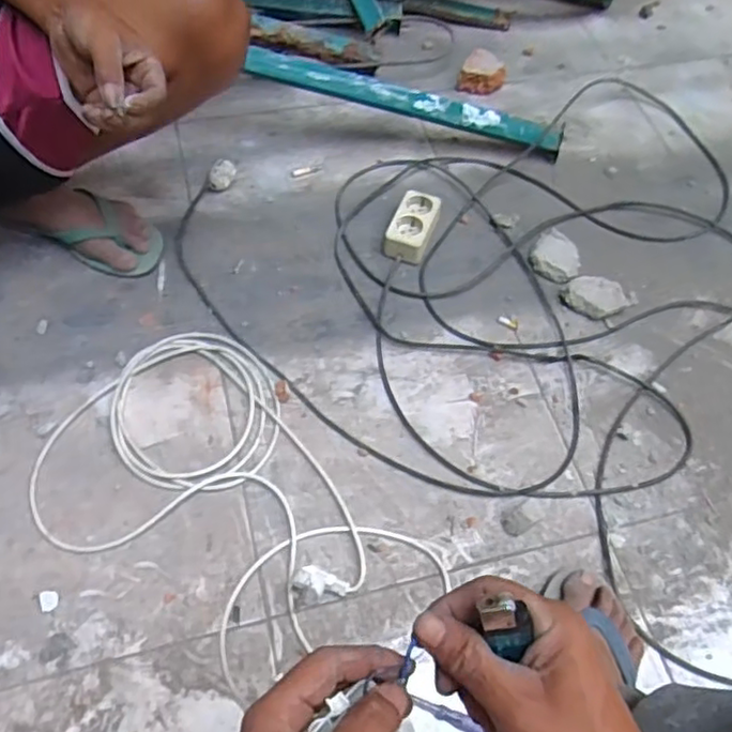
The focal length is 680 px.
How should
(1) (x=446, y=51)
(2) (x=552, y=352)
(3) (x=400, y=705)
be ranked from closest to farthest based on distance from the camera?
(3) (x=400, y=705), (2) (x=552, y=352), (1) (x=446, y=51)

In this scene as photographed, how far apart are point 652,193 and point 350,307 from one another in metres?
0.56

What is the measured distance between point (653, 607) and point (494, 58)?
36.12 inches

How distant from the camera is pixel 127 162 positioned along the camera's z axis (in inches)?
40.88

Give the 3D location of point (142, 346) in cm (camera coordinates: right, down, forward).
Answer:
(-28.7, -2.5, 87.0)

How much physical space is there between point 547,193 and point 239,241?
0.49 metres

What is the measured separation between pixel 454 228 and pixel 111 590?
2.206 feet

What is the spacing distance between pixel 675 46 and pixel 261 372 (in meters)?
1.10

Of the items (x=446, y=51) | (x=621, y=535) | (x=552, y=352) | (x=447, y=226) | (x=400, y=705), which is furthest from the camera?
(x=446, y=51)

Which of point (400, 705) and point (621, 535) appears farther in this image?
point (621, 535)

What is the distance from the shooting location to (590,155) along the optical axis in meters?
1.14

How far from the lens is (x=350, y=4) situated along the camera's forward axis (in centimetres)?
121.4

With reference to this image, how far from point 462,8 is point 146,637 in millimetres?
1210

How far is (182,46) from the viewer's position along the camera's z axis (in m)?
0.71

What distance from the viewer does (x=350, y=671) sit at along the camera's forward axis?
0.34 meters

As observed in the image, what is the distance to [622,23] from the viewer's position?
136.0cm

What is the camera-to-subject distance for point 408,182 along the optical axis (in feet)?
3.46

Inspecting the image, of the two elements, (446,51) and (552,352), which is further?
(446,51)

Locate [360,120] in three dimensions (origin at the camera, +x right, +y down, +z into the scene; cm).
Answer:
(-1.0, -41.4, 114.0)

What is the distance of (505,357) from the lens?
905 mm

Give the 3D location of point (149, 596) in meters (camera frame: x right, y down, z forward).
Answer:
(-0.232, 0.247, 0.723)

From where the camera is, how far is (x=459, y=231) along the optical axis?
1015 millimetres

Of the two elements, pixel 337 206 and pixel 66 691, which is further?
pixel 337 206
